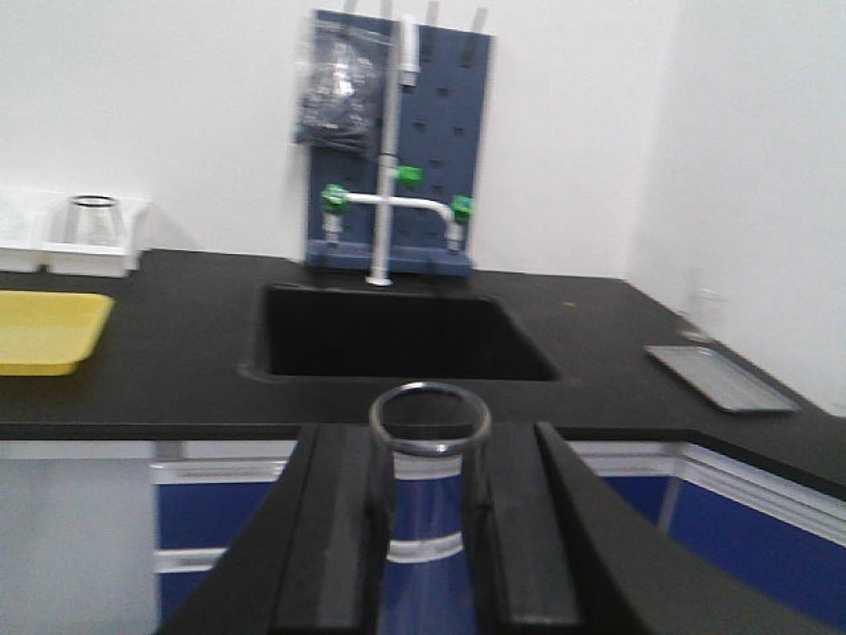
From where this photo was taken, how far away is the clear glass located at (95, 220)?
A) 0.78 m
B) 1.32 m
B
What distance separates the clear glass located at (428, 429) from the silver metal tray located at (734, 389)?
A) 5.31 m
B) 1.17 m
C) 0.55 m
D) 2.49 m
B
